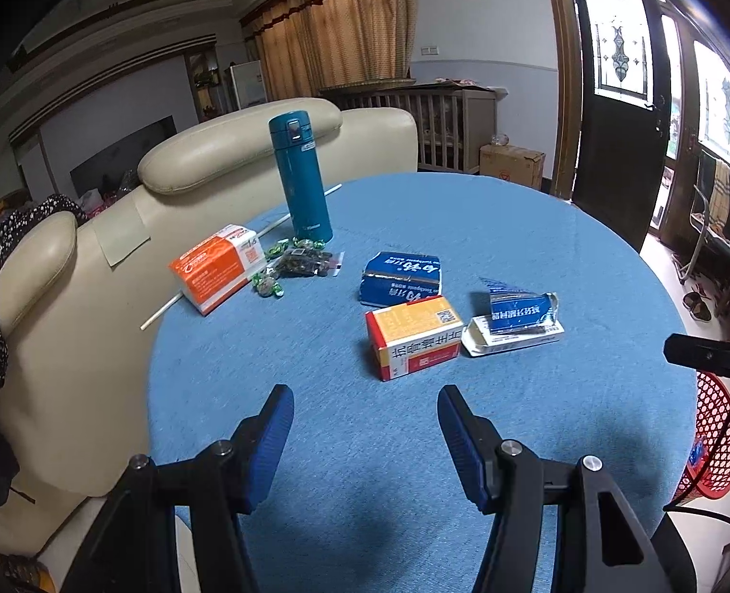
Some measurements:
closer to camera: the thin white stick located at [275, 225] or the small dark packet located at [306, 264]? the small dark packet
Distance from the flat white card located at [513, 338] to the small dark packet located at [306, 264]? 29.6 cm
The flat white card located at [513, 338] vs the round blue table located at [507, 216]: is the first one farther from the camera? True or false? false
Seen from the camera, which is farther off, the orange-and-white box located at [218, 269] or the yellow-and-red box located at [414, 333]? the orange-and-white box
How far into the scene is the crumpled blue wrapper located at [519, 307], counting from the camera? 27.7 cm
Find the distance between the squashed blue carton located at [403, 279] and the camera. 33.1 cm
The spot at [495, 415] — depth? 23.0 cm
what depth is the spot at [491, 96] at 182.1 cm
